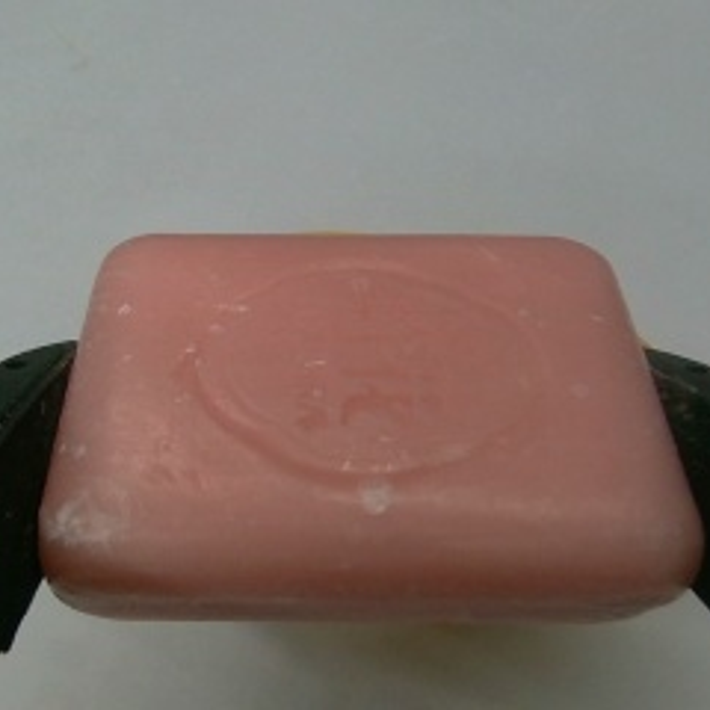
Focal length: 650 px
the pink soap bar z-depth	7.3 cm
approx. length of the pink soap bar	7.2 cm
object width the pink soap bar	4.9 cm
